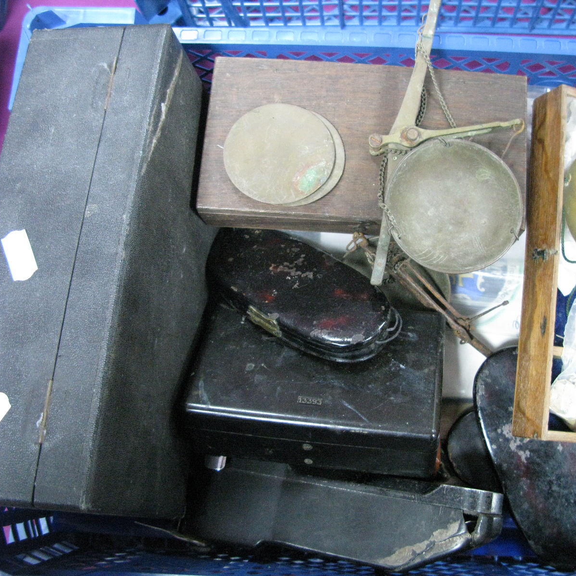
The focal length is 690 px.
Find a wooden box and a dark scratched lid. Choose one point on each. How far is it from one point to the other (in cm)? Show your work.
Wooden box: at (353, 121), depth ≈ 41.4 cm
Dark scratched lid: at (300, 294), depth ≈ 42.1 cm
Gap in the image plane ≈ 10.8 cm
Depth gap = 42.1 − 41.4 = 0.7 cm
Total distance = √(gap in the image plane² + depth gap²) = √(10.8² + 0.7²) = 10.8 cm
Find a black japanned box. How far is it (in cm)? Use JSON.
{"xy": [318, 400], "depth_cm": 41.0}
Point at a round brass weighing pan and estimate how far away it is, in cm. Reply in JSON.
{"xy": [454, 206], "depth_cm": 36.5}
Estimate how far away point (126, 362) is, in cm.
35.9
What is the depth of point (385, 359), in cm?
42.8
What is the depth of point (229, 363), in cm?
42.5
